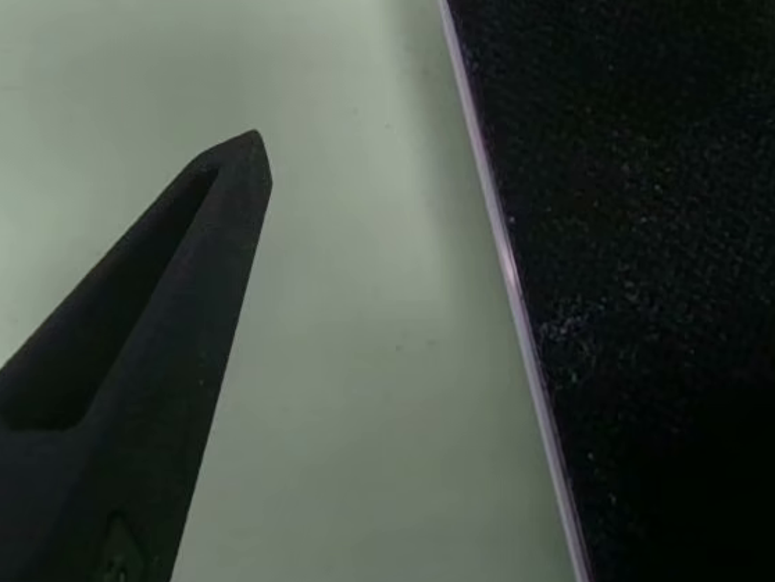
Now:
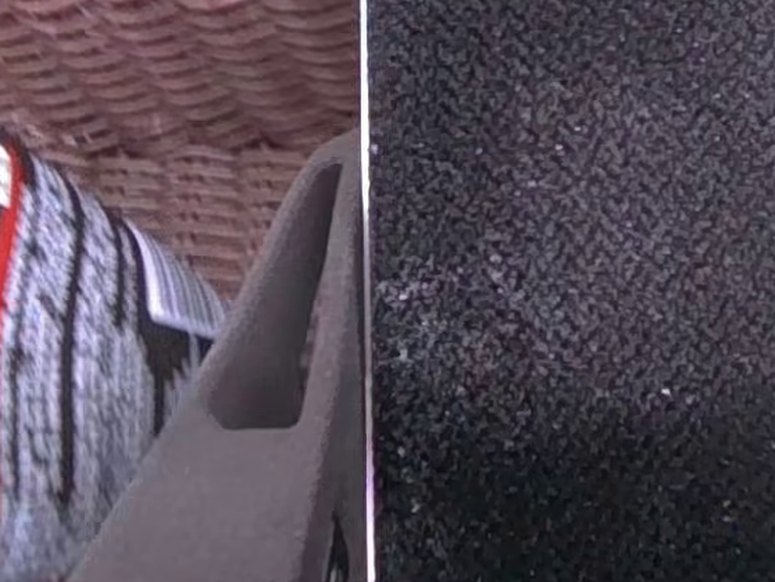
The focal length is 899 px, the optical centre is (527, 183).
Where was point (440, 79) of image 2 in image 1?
moved
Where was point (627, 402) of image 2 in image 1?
moved
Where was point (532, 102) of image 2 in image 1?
moved
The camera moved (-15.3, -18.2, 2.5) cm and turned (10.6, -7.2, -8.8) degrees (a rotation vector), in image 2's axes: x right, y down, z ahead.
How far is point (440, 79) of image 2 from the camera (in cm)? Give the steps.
In image 1: it moved, so can't triangulate
Depth by eye: about 9.2 cm
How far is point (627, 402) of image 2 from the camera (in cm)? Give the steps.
In image 1: it moved, so can't triangulate
Depth by eye: about 8.8 cm
